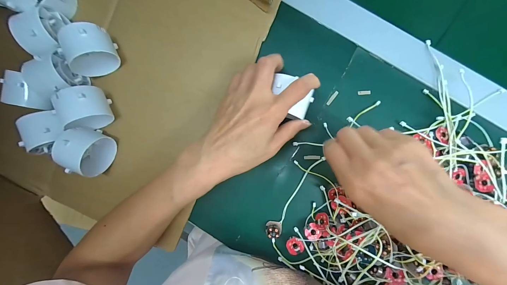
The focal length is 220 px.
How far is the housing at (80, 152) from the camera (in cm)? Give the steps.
Opposite edges: (51, 152), (117, 152)
Real span: about 7.5 cm
Span in pixels = 117 - 51 = 66 px
Depth = focal length * real span / span in pixels = 220 * 7.5 / 66 = 25.0 cm
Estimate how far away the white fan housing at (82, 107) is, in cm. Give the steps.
Opposite edges: (51, 102), (112, 102)
Real span: about 6.8 cm
Span in pixels = 112 - 51 = 61 px
Depth = focal length * real span / span in pixels = 220 * 6.8 / 61 = 24.5 cm
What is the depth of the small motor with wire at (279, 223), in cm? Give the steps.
Opposite edges: (320, 157), (272, 238)
Real span: about 11.4 cm
Span in pixels = sqrt((320 - 272)^2 + (238 - 157)^2) = 94 px
Depth = focal length * real span / span in pixels = 220 * 11.4 / 94 = 26.7 cm
